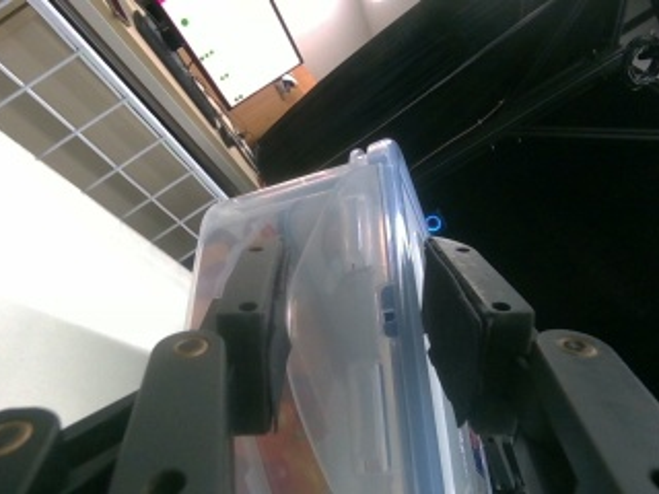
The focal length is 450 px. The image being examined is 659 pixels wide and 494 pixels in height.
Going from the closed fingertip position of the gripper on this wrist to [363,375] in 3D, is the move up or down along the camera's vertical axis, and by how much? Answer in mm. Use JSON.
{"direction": "down", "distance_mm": 20}

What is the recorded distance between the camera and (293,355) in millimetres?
113

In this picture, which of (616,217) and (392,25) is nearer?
(616,217)

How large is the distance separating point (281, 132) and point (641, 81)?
1.37 meters

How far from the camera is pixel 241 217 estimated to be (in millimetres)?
161

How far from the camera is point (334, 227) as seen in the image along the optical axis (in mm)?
126

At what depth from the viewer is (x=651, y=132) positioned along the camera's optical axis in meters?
1.32

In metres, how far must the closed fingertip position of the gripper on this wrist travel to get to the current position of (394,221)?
0.02

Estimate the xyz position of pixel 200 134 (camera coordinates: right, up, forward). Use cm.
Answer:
(-42.5, 37.0, 145.9)

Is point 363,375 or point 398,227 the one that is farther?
point 398,227

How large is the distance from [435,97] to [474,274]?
140.7 cm

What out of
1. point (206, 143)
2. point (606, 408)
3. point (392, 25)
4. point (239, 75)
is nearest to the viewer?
point (606, 408)

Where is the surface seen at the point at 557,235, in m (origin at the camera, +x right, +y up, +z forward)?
(0.689, 0.034, 1.377)

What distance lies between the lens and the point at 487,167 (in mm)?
1544

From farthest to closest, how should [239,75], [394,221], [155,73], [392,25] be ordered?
[392,25], [239,75], [155,73], [394,221]

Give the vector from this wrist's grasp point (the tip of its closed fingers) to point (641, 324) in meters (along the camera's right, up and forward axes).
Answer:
(0.815, -0.196, 1.084)

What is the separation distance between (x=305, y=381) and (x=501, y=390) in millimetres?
45

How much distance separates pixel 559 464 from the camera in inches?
2.65

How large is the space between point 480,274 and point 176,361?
61 millimetres

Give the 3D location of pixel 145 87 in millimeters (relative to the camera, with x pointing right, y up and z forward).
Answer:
(-539, 466, 1282)

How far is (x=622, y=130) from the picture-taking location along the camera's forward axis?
1.36 metres

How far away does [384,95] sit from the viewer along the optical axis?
198.6 centimetres

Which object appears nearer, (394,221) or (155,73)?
(394,221)

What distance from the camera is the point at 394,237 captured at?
113mm

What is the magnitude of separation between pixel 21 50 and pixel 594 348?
1.42 m

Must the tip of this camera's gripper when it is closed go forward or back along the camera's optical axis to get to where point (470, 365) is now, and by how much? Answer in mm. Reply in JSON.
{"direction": "back", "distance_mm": 29}

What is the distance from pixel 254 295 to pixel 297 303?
3.5 cm
